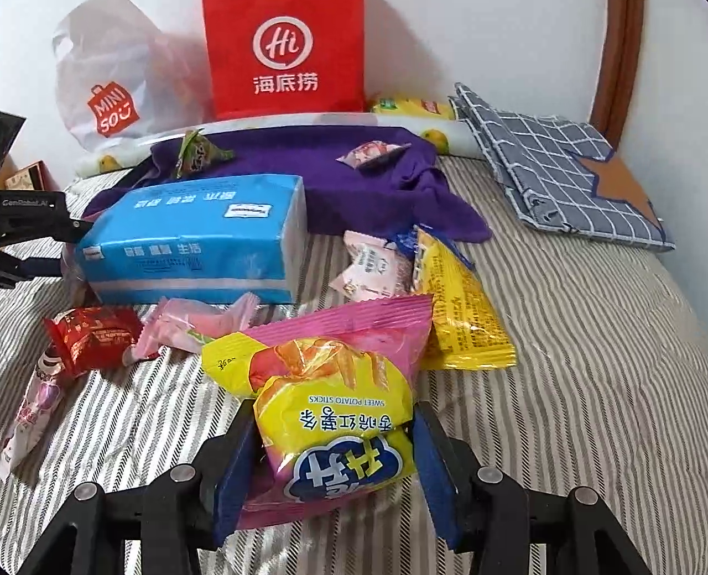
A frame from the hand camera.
which one closer to camera, the spot at 526,81 or the spot at 301,359? Use a full sentence. -> Checking the spot at 526,81 against the spot at 301,359, the one with less depth is the spot at 301,359.
Estimate the distance between the camera and the spot at 267,433. Use a full sentence. -> The depth at the spot at 267,433 is 9.1cm.
I'm trying to tell which is farther from the camera, the spot at 297,102 or the spot at 273,282. Use a full sentence. -> For the spot at 297,102 versus the spot at 273,282, the deeper object is the spot at 297,102.
Where along the depth axis is the spot at 475,314, counting from the camera? Use a full sentence. -> By my estimate, the spot at 475,314 is 16.3cm from the camera.
